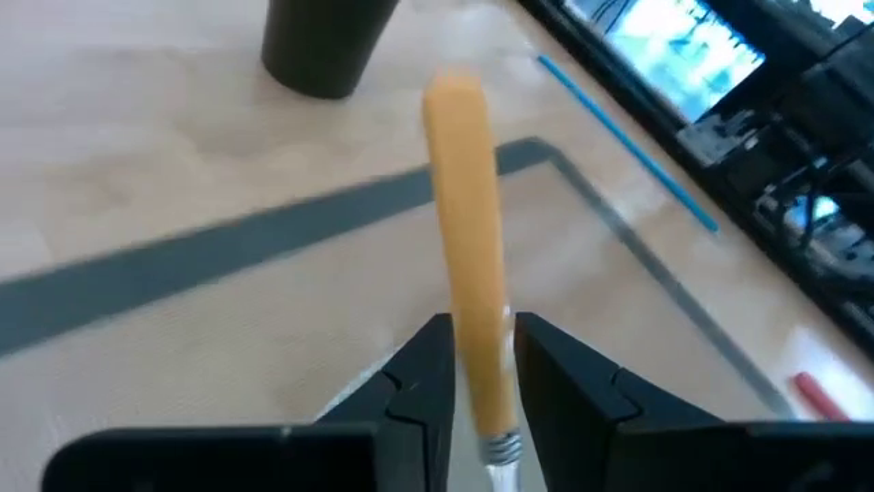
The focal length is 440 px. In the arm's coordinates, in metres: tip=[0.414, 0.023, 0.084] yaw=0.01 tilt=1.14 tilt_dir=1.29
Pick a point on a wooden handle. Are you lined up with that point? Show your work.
Wooden handle: at (456, 118)
Spot straight below the gripper: (479, 328)
Gap right in the picture ≈ -0.021 m
Gap up in the picture ≈ 0.042 m
Picture right, in the arm's axes = (cos(yaw), sin(yaw)) = (cos(0.01), sin(0.01)) = (1.000, 0.010)
Picture up, in the arm's axes = (-sin(yaw), cos(yaw)) = (-0.010, 1.000)
Move = gap right * picture right + gap up * picture up = -0.021 * (1.000, 0.010) + 0.042 * (-0.010, 1.000) = (-0.021, 0.042) m
Goal = tip + move = (0.414, 0.023) + (-0.021, 0.042) = (0.393, 0.065) m
Length of the move = sqrt((-0.021)^2 + 0.042^2) = 0.047 m
Lined up (within 0.02 m)? 0.047 >= 0.02, so no
